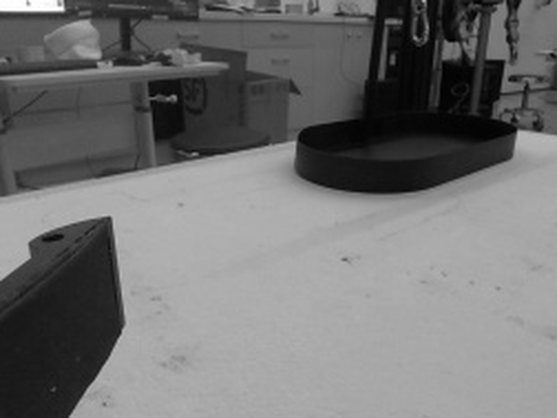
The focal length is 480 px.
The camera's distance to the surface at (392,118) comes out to 24.1 inches.
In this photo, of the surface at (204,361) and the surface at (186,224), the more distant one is the surface at (186,224).
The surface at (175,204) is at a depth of 15.4 inches.
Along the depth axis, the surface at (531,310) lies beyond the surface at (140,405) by 2.3 inches.
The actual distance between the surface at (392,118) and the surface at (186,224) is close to 14.2 inches.
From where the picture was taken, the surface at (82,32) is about 69.6 inches away.
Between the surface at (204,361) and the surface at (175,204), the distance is 7.9 inches.
